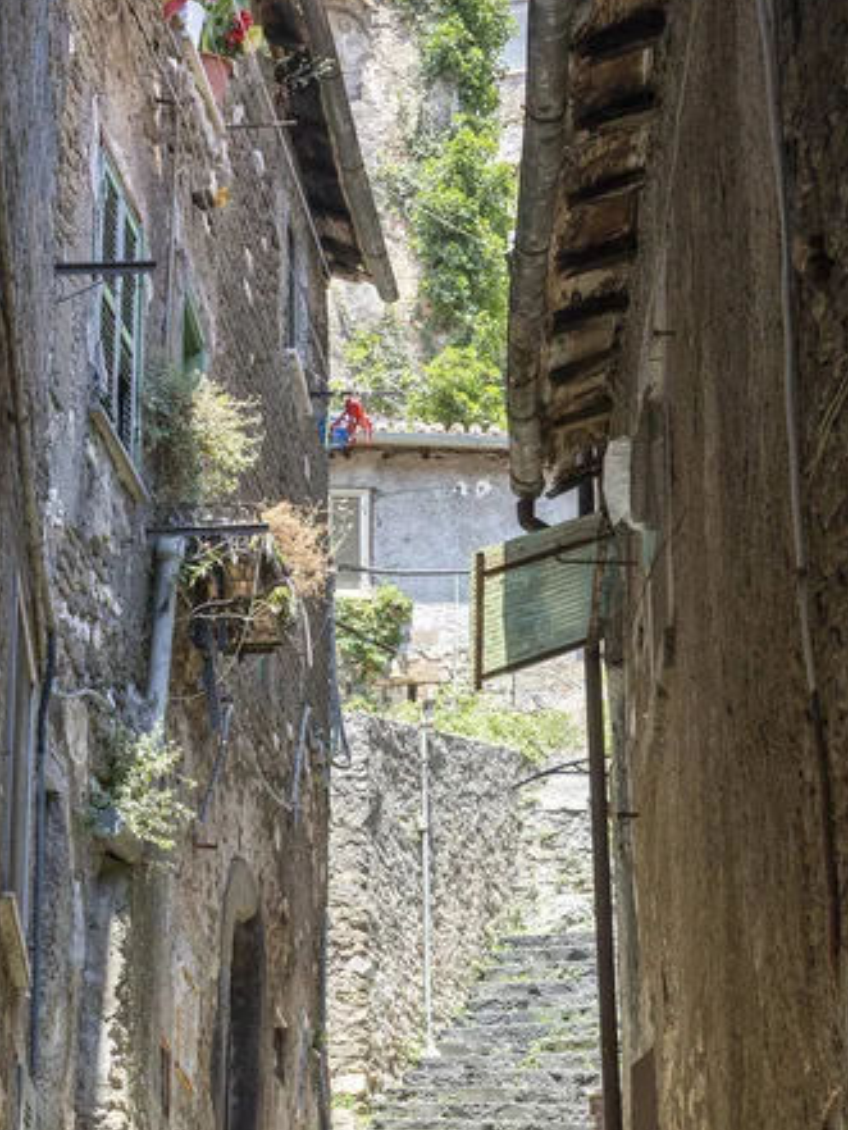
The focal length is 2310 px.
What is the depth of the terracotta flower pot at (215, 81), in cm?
1560.2
